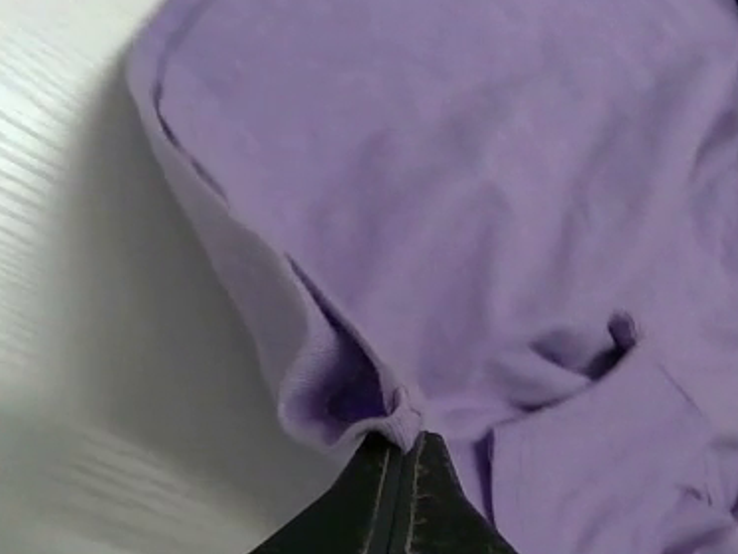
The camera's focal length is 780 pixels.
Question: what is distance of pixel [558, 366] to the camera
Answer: Roughly 30.6 centimetres.

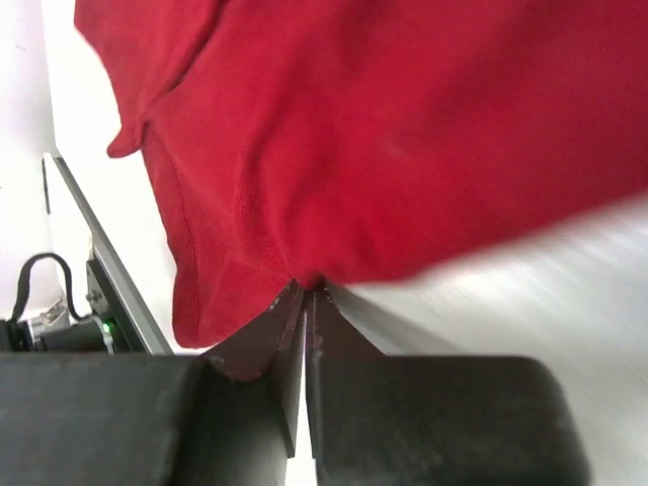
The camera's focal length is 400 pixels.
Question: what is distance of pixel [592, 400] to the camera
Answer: Roughly 8.5 centimetres.

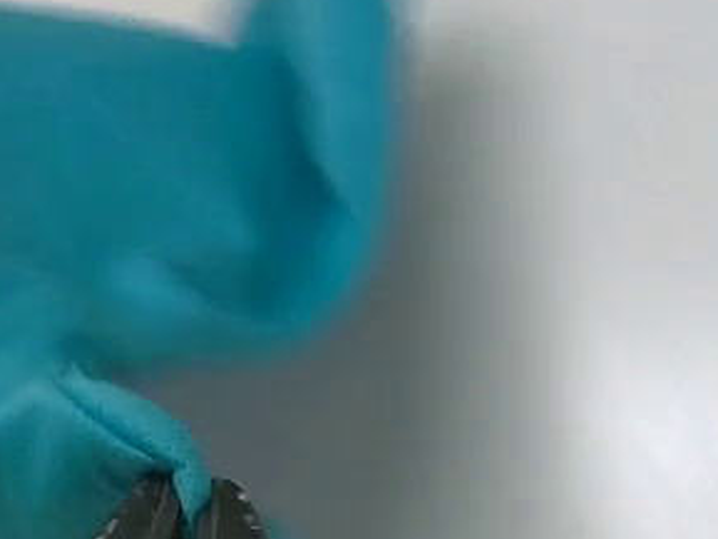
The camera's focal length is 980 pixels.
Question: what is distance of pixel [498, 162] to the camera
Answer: Roughly 48.3 centimetres.

